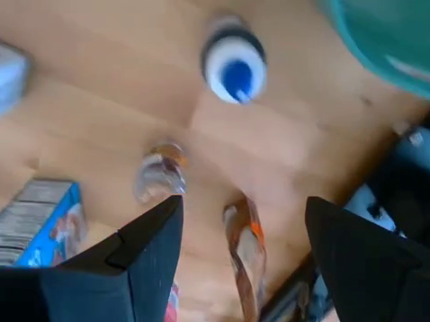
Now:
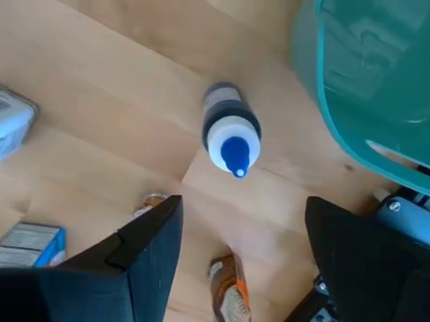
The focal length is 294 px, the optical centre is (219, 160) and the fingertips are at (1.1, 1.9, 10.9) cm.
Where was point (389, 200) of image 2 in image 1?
[410, 132]
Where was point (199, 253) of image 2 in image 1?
[212, 200]
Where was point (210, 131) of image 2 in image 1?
[209, 57]
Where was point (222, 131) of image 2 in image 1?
[222, 55]
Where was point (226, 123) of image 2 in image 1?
[226, 46]
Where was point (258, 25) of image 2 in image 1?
out of view
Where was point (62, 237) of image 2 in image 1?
[76, 191]
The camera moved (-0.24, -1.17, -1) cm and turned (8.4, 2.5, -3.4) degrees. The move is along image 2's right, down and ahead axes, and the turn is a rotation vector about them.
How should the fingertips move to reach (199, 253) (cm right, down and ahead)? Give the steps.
Same point in image 1: (212, 200)
Lens distortion: small
With the camera's turn undone = (212, 200) rotated by (-8.4, -2.5, 3.4) degrees = (195, 244)
Disparity in y = 244 - 253 = -9 px, too small to triangulate
Depth by eye: about 29.1 cm
Right of the camera = (x - centre x) * depth / focal length = (199 - 219) * 29.1 / 294 = -2.0 cm
Down from the camera = (y - centre y) * depth / focal length = (253 - 160) * 29.1 / 294 = 9.2 cm
From the fingertips = (right, down, depth) - fingertips = (-2.0, 9.2, 29.1) - (1.1, 1.9, 10.9) = (-3.1, 7.3, 18.2) cm
Would the fingertips close on that exact spot? no
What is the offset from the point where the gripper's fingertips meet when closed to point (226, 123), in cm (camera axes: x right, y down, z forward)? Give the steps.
Same point in image 1: (226, 46)
Lens distortion: small
With the camera's turn undone = (226, 46) rotated by (-8.4, -2.5, 3.4) degrees = (218, 93)
Disparity in y = 93 - 123 = -30 px
Pixels from centre = 93 - 160 = -67 px
Depth = (focal length * move down - pixels from centre * move ahead) / disparity = (294 * (-1.17) - (-67) * (-1)) / (-30) = (-343.98 - 67) / (-30) = -410.98 / (-30) = 13.7 cm
Right of the camera = (x - centre x) * depth / focal length = (226 - 219) * 13.7 / 294 = 0.3 cm
Down from the camera = (y - centre y) * depth / focal length = (123 - 160) * 13.7 / 294 = -1.7 cm
From the fingertips = (right, down, depth) - fingertips = (0.3, -1.7, 13.7) - (1.1, 1.9, 10.9) = (-0.8, -3.6, 2.8) cm
Would the fingertips close on that exact spot? no
